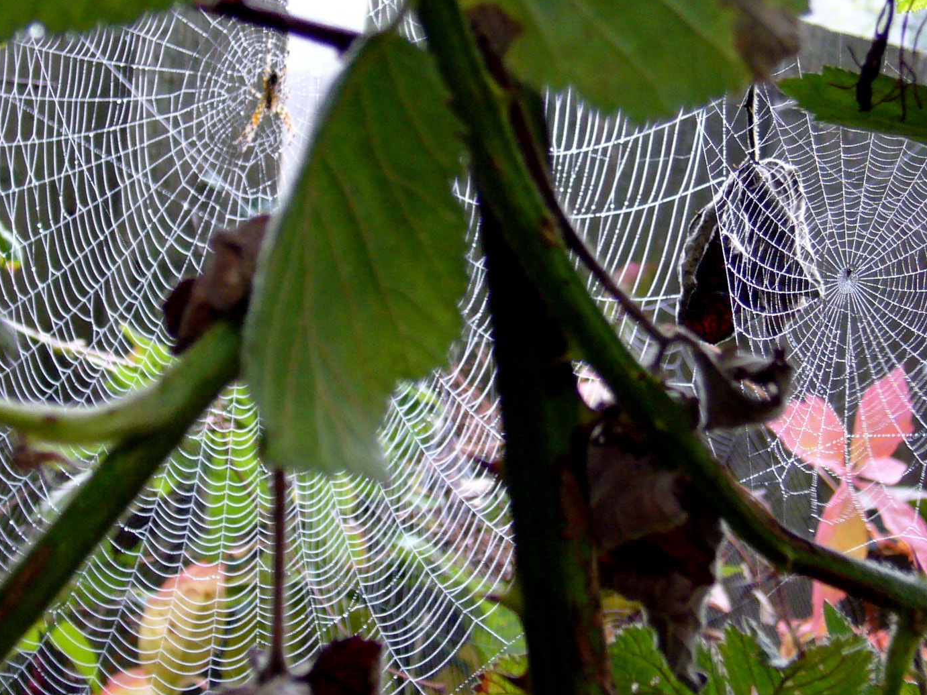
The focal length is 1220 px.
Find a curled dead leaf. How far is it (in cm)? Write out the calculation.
Location: (215, 283)
Edge pixels: (172, 351), (266, 214)
Size in the image = √((266 − 172)² + (351 − 214)²) = 166 px
Real size ≈ 2.7 cm
Depth = focal length × real size / size in the image = 1220 × 2.7 / 166 = 19.8 cm
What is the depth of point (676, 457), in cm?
20.1
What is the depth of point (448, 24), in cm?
18.3
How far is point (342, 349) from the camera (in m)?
0.189
